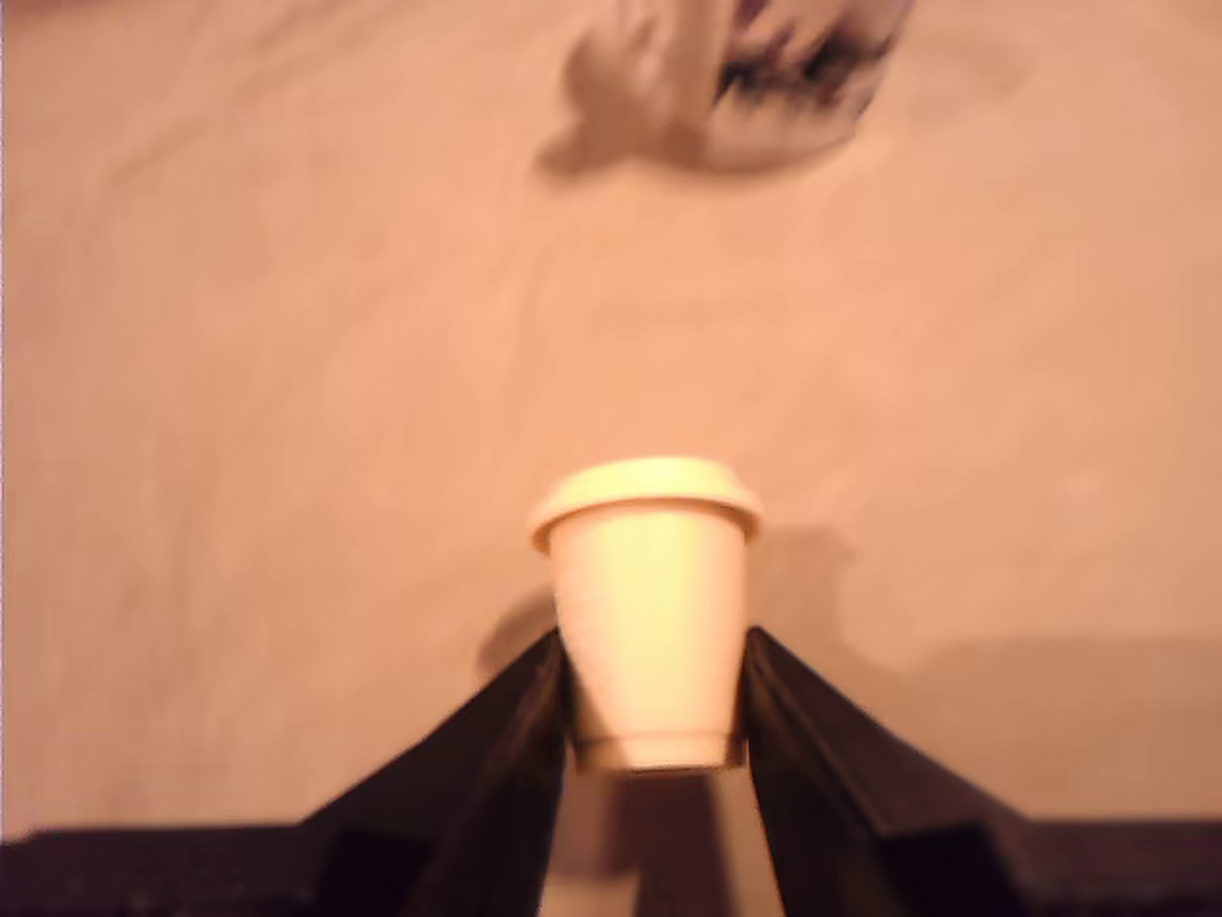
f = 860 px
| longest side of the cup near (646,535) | 42 millimetres |
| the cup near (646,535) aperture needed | 27 millimetres |
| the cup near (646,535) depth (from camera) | 120 millimetres |
